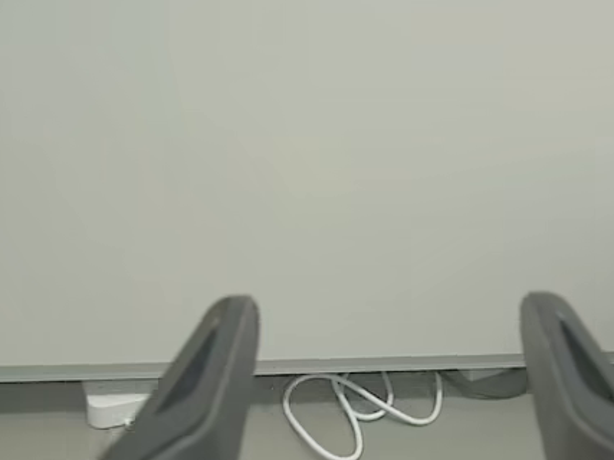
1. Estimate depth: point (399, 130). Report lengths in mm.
700 mm
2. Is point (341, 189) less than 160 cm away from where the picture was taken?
yes
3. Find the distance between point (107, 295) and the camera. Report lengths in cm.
76.7 cm
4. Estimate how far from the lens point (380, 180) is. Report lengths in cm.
72.3 cm
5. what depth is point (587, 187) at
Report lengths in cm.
73.9 cm
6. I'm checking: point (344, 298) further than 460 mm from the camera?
yes
